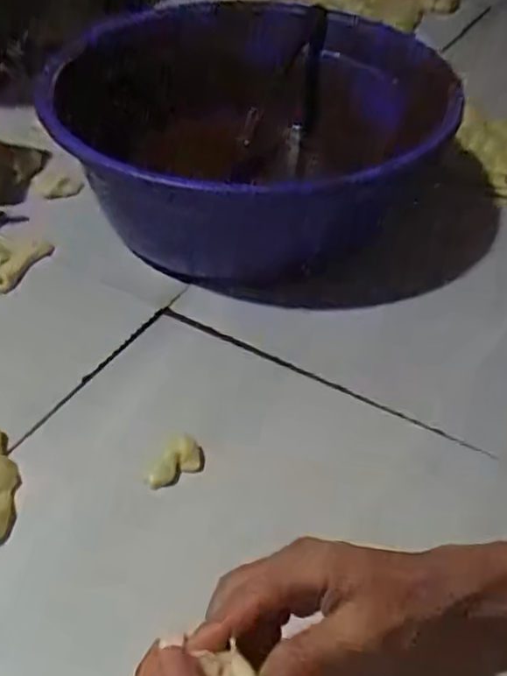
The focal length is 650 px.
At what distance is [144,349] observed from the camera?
624 mm

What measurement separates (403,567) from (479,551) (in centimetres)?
5.3

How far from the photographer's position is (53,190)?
821mm

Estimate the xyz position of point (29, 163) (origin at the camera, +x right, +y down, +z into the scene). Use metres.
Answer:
(-0.284, -0.218, 0.835)

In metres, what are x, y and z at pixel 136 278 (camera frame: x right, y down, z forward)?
(-0.134, -0.065, 0.741)

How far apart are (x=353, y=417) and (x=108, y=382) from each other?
228mm

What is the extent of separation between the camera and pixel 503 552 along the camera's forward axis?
1.204 ft

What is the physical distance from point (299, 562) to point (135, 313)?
437mm

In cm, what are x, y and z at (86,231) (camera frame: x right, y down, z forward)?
(-19.1, -11.9, 74.8)

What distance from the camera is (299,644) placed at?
0.311m

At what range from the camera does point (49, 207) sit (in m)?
0.770

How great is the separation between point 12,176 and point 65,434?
1.389ft

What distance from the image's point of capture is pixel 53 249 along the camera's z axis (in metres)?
0.735

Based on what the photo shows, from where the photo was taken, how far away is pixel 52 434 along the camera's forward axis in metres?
0.558

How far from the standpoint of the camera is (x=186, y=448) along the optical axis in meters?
0.523

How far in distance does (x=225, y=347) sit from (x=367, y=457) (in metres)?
0.171

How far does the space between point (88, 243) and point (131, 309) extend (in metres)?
0.095

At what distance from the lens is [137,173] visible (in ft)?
1.898
